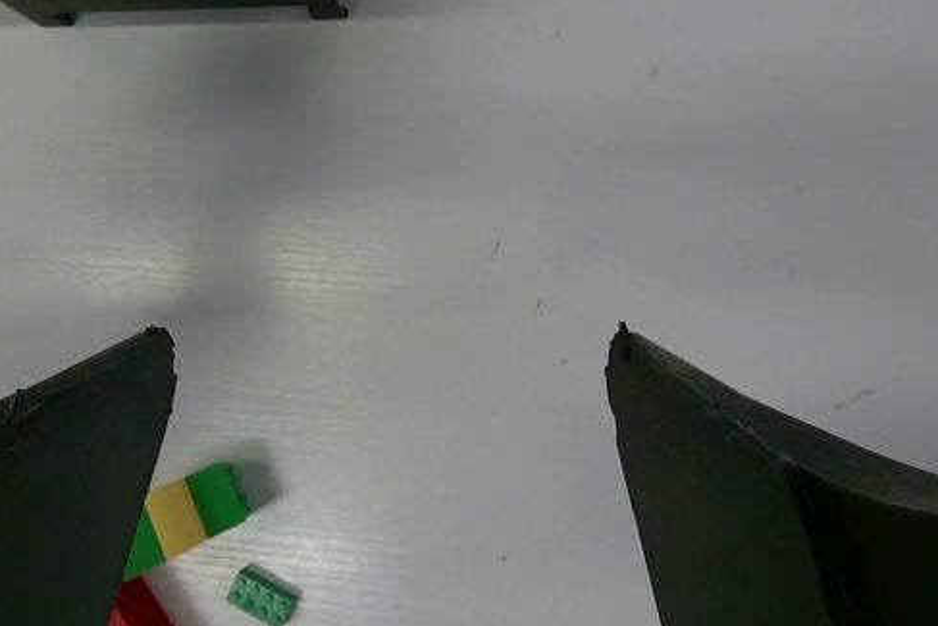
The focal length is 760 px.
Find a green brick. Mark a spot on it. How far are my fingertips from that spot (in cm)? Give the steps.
Where the fingertips would meet: at (387, 348), depth ≈ 14.9 cm
Green brick: at (262, 594), depth ≈ 37.9 cm
Ahead = object depth − fingertip depth = 37.9 − 14.9 = 23.0 cm
Right of the fingertips ≈ -7.1 cm
Down from the fingertips ≈ 15.3 cm
Straight-line distance = √(ahead² + right² + down²) = √(23.0² + (-7.1)² + 15.3²) = 28.5 cm
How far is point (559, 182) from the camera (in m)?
0.384
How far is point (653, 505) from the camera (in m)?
0.120
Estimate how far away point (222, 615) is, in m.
0.388
